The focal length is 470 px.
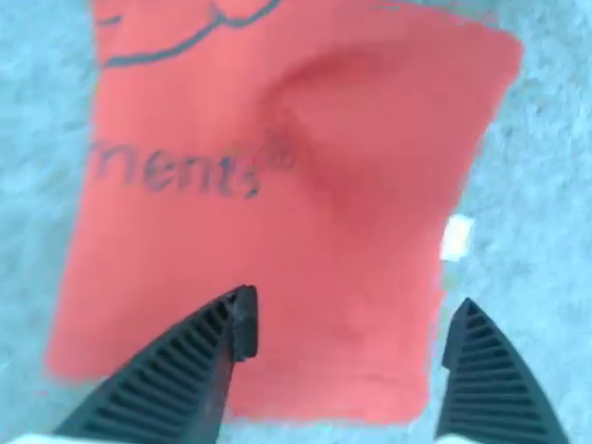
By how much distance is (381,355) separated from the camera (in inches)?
7.97

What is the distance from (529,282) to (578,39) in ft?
0.350

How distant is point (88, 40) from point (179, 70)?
1.46 inches

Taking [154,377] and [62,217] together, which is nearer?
[154,377]

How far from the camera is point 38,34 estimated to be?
0.172 metres

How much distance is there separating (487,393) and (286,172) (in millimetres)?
111

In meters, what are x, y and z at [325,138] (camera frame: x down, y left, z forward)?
(-0.032, -0.011, 0.179)

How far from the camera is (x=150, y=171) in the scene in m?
0.174

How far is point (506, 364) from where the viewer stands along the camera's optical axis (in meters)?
0.098

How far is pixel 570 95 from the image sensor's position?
0.201 m

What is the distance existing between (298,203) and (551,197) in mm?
116

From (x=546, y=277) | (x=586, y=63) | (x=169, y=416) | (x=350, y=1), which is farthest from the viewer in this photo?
(x=546, y=277)

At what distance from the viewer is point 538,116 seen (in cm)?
20.1

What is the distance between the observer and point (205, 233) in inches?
7.08

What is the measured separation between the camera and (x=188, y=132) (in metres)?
0.173

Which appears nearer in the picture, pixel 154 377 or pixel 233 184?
pixel 154 377

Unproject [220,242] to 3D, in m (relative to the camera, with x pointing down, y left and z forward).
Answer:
(0.008, 0.029, 0.181)
